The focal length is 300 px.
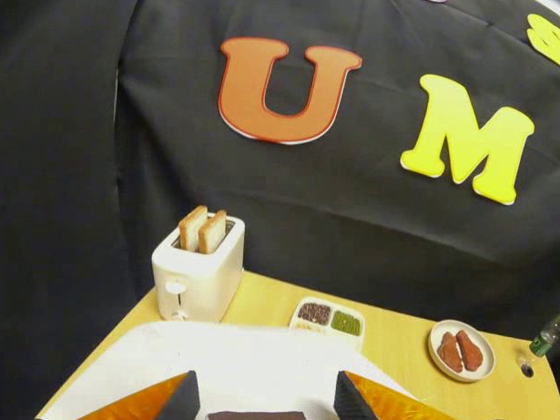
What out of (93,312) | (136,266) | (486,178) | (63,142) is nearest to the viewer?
(63,142)

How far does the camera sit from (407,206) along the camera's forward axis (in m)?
0.628

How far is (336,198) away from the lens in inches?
25.53

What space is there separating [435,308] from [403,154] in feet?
1.595

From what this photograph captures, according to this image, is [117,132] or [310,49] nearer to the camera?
[310,49]

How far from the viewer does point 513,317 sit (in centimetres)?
63.8

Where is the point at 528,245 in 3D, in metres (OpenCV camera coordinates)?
(0.690, 0.069, 0.586)

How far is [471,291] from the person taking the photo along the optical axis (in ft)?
2.162

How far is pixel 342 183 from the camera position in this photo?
25.12 inches

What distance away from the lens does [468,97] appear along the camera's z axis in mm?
527

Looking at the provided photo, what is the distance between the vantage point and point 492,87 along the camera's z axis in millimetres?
498

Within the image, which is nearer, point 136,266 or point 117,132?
point 117,132

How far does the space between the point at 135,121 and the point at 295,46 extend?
416mm

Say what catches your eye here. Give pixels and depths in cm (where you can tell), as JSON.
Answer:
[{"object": "table", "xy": [408, 338], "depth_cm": 50.7}, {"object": "divided dish", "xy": [328, 321], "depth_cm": 52.3}, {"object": "small bottle", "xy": [552, 332]}, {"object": "plate", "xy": [460, 350], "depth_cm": 45.7}, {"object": "white lid", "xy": [235, 364]}]

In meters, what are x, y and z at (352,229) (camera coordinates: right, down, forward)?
(0.169, 0.047, 0.658)

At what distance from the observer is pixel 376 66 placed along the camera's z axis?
54.9cm

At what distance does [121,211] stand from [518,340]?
1.156 m

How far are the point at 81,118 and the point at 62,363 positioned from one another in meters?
0.747
